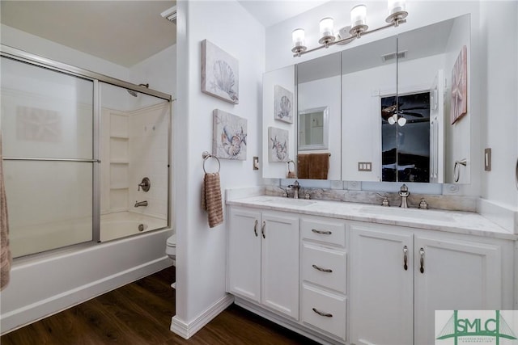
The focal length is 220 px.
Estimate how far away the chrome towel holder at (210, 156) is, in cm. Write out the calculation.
Endpoints: (205, 151), (205, 174)
True size ≈ 17.0 cm
Size in the image = 174 - 151 = 23 px
Distance from the camera = focal length × true size / size in the image = 220 × 17.0 / 23 = 162.6 cm
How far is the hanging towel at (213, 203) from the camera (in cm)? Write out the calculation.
Endpoints: (210, 172), (214, 227)
True size ≈ 39.2 cm
Size in the image = √((214 - 210)² + (227 - 172)²) = 55 px
Distance from the camera = focal length × true size / size in the image = 220 × 39.2 / 55 = 156.8 cm
